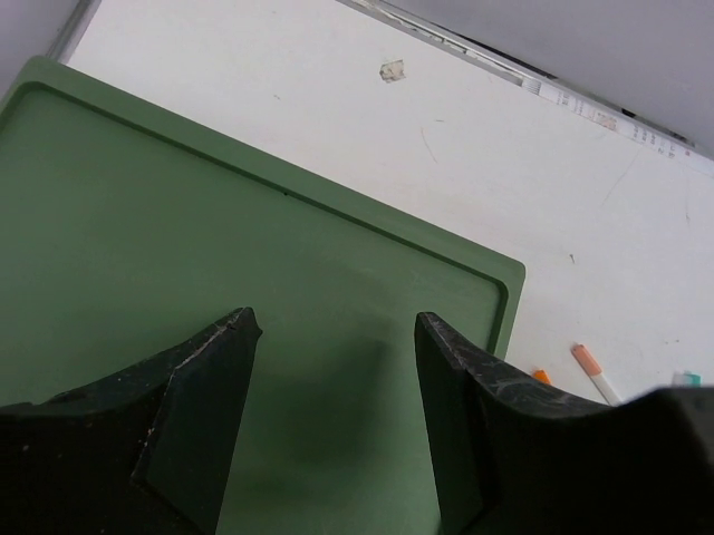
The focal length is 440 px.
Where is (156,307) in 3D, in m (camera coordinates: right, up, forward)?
(-0.064, -0.012, 0.147)

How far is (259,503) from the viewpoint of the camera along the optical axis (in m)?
0.144

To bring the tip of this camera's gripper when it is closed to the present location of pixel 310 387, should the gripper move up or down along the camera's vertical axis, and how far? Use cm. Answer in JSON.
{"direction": "down", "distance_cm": 2.4}

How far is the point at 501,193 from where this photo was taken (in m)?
0.446

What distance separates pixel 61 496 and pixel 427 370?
89mm

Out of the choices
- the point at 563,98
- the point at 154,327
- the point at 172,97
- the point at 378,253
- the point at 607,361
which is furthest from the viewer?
the point at 563,98

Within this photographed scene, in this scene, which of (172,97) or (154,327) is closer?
(154,327)

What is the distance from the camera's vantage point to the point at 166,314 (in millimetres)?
147

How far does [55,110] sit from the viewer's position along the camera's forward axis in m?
0.149

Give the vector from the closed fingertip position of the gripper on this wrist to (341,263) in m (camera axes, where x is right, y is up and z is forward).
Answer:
(0.003, 0.020, 0.015)

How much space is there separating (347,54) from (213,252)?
1.152ft

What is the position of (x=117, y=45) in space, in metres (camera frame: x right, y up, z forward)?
(-0.202, 0.199, 0.379)

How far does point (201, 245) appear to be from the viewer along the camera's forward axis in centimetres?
15.4

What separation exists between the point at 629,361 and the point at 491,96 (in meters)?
0.312

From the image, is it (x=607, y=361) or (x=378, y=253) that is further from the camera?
(x=607, y=361)

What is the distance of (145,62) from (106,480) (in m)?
0.410

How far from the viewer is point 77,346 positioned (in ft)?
0.457

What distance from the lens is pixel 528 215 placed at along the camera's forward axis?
44.8 cm

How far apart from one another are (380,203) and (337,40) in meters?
0.332

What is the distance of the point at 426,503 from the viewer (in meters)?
0.158

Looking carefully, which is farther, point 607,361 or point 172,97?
point 607,361

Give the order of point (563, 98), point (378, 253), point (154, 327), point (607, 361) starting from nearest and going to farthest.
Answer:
point (154, 327), point (378, 253), point (607, 361), point (563, 98)

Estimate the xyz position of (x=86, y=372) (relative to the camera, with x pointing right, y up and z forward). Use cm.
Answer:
(-8.4, -3.2, 13.9)

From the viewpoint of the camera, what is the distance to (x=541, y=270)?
441 millimetres

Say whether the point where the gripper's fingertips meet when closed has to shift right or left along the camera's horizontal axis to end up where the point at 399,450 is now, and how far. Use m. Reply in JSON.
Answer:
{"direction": "right", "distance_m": 0.024}

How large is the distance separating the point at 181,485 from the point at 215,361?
1.18 inches

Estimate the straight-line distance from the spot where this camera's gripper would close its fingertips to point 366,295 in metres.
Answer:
0.021
